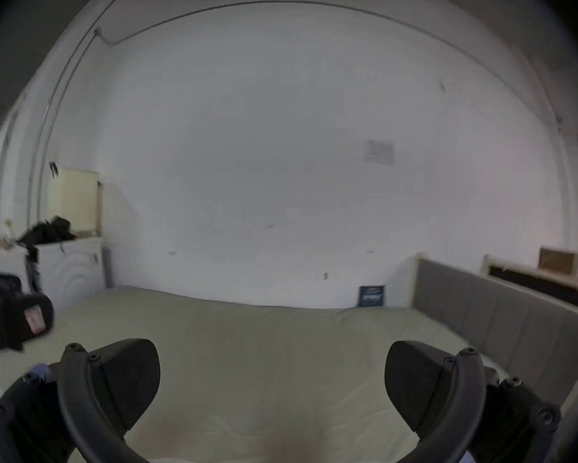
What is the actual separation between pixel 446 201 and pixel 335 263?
896 millimetres

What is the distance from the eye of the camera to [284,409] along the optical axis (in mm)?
372

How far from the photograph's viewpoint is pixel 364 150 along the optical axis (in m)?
1.117

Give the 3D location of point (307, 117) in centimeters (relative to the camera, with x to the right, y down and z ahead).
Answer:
(11.9, -69.7, 111.9)

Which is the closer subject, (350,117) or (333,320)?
(333,320)

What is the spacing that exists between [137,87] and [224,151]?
119.9cm

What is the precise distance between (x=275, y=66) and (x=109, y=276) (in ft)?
6.237

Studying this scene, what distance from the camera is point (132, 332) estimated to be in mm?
622

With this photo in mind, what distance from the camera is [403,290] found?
1150mm

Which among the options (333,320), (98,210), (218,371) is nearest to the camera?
(218,371)

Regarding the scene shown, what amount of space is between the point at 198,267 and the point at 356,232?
0.991 m

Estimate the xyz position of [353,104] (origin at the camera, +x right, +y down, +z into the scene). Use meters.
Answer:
(0.422, -0.815, 1.103)

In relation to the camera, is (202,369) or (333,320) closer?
(202,369)

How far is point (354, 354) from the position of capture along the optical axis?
589 millimetres

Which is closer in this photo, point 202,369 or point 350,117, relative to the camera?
point 202,369

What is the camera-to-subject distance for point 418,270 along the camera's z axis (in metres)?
1.141

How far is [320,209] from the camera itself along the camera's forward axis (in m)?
1.144

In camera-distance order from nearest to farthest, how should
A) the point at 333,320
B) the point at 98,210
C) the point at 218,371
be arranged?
the point at 218,371 < the point at 333,320 < the point at 98,210

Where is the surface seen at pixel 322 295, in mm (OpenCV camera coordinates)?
(207, 380, 1168)

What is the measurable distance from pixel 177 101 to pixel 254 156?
2.557ft

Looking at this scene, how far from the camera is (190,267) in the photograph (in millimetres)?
1188

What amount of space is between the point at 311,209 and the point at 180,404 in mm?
1063

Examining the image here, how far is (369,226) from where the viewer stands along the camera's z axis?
113.9 centimetres
